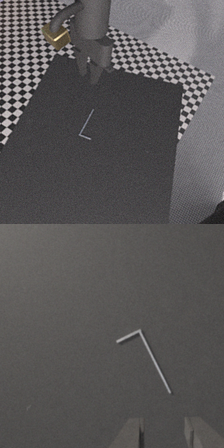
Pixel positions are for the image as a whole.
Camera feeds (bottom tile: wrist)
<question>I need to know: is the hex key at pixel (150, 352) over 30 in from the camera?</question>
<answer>No.</answer>
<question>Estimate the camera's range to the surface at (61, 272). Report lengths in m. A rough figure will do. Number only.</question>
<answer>0.29</answer>
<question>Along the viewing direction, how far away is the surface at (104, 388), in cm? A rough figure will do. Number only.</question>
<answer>30</answer>
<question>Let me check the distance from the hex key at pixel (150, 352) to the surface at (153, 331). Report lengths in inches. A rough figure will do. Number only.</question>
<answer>1</answer>
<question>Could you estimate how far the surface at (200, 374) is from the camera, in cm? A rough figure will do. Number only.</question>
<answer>28</answer>
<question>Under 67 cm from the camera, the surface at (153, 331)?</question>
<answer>Yes.</answer>
